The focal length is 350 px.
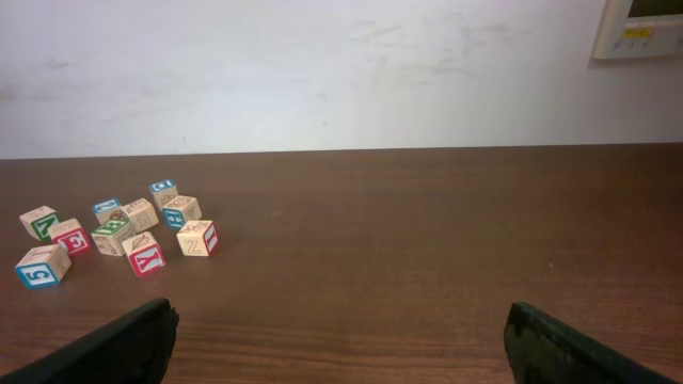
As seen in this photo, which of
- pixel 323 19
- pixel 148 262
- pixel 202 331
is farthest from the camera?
pixel 323 19

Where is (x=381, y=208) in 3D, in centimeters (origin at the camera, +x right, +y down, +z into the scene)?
(5.7, 2.3, 45.7)

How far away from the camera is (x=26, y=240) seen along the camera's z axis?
43.9 cm

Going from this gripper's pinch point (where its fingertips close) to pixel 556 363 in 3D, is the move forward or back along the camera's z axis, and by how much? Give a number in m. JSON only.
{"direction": "back", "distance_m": 0.021}

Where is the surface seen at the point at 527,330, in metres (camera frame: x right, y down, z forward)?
(0.046, 0.034, 0.084)

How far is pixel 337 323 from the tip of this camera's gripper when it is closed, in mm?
221

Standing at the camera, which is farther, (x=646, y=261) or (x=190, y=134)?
(x=190, y=134)

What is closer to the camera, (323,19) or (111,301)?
(111,301)

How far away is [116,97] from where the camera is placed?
2.025ft

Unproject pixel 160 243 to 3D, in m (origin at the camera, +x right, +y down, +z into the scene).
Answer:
(-0.216, 0.064, 0.418)

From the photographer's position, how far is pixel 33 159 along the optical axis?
68.7 cm

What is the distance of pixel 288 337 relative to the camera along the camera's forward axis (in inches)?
11.47

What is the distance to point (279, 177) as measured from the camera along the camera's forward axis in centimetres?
55.2

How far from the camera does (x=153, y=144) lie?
0.659 meters

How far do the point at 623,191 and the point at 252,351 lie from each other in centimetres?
50.5

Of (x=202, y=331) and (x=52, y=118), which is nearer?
(x=202, y=331)

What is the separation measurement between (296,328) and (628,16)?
606 millimetres

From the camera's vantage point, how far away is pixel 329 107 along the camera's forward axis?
598mm

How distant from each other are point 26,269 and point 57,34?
1.412 ft

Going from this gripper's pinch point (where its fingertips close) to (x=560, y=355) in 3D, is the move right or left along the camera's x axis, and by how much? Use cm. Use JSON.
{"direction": "right", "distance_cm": 4.7}

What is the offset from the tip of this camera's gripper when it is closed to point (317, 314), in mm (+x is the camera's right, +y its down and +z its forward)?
(-19, 76, 216)

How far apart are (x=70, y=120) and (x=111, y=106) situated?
9.5 cm

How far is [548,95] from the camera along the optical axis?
22.08 inches

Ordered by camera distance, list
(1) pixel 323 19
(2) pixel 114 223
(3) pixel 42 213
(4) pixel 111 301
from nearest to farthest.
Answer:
1. (4) pixel 111 301
2. (2) pixel 114 223
3. (3) pixel 42 213
4. (1) pixel 323 19

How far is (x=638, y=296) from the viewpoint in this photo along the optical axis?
30.8cm

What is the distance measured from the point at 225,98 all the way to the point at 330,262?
0.383 meters

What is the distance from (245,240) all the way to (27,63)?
21.56 inches
